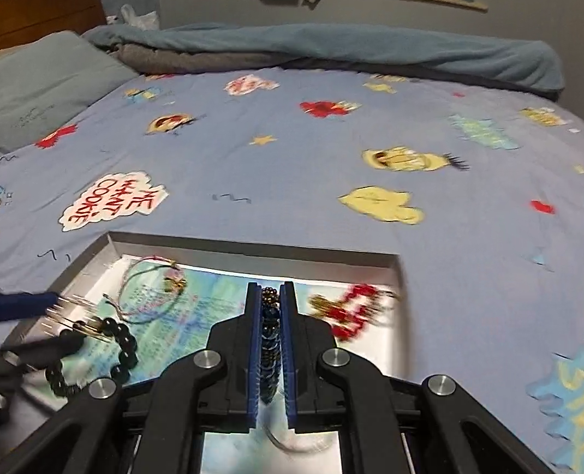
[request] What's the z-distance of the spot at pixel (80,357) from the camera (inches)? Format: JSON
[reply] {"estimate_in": 8.9}
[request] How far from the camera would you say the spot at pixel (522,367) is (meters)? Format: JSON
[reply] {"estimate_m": 0.197}
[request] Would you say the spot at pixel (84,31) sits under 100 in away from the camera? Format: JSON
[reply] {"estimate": true}
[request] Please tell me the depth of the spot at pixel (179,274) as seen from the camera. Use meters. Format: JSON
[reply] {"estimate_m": 0.307}
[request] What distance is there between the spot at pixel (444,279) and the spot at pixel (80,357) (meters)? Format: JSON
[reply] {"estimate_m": 0.320}
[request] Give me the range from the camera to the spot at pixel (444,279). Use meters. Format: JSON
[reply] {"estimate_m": 0.280}
